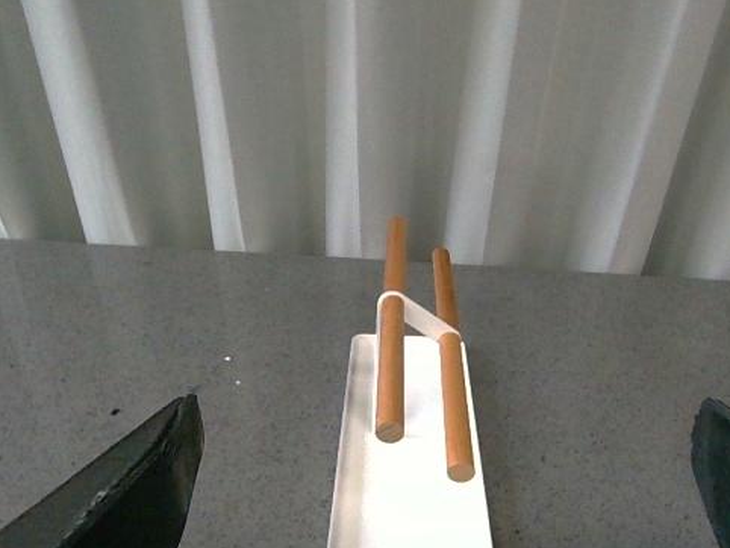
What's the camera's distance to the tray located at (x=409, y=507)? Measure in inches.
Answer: ~16.3 inches.
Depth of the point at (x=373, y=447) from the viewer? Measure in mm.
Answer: ~463 millimeters.
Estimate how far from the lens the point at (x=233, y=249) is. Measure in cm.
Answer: ~74.7 centimeters.
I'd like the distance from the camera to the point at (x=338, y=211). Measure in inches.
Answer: ~28.1 inches.
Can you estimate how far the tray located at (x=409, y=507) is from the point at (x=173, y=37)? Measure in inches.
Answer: ~20.6 inches.
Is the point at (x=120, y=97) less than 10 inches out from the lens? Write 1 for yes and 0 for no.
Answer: 0
